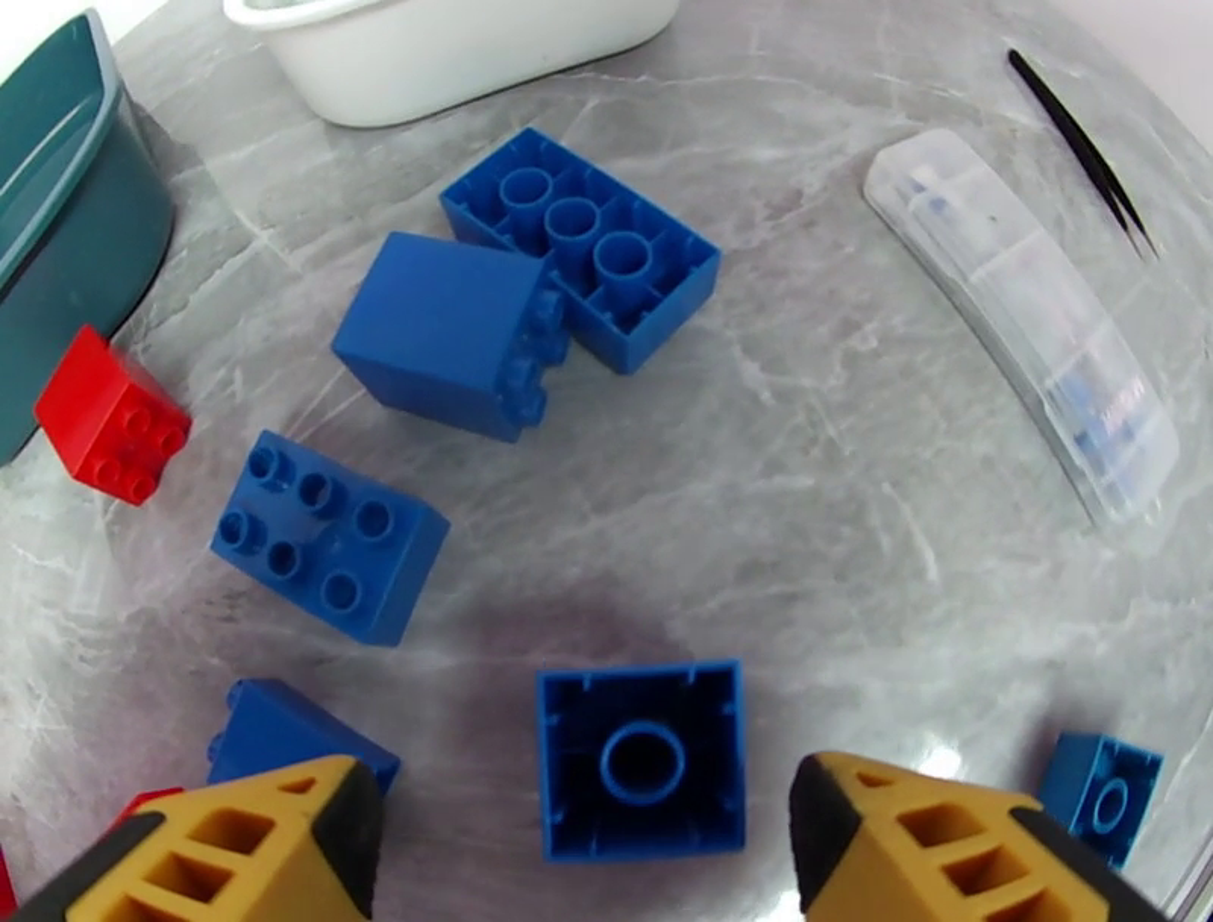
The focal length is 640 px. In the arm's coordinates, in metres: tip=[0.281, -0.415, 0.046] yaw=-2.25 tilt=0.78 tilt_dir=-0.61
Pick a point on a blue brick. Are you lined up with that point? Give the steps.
Blue brick: pixel (343, 545)
Spot straight below the gripper: (603, 787)
Error right in the picture ≈ -0.055 m
Error up in the picture ≈ 0.043 m
Picture right, in the arm's axes = (cos(yaw), sin(yaw)) = (cos(-2.25), sin(-2.25)) = (-0.628, -0.778)
Picture up, in the arm's axes = (-sin(yaw), cos(yaw)) = (0.778, -0.628)
Move = error right · picture right + error up · picture up = -0.055 · (-0.628, -0.778) + 0.043 · (0.778, -0.628) = (0.068, 0.016) m
Target = tip + move = (0.281, -0.415) + (0.068, 0.016) = (0.349, -0.399) m
Distance to move = √(0.068² + 0.016²) = 0.070 m
Lined up (within 0.02 m)? 0.070 ≥ 0.02, so no
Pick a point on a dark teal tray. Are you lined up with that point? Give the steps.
Dark teal tray: pixel (85, 206)
Spot straight below the gripper: (603, 787)
Error right in the picture ≈ -0.148 m
Error up in the picture ≈ 0.130 m
Picture right, in the arm's axes = (cos(yaw), sin(yaw)) = (cos(-2.25), sin(-2.25)) = (-0.628, -0.778)
Picture up, in the arm's axes = (-sin(yaw), cos(yaw)) = (0.778, -0.628)
Move = error right · picture right + error up · picture up = -0.148 · (-0.628, -0.778) + 0.130 · (0.778, -0.628) = (0.194, 0.034) m
Target = tip + move = (0.281, -0.415) + (0.194, 0.034) = (0.475, -0.381) m
Distance to move = √(0.194² + 0.034²) = 0.197 m
Lined up (within 0.02 m)? 0.197 ≥ 0.02, so no
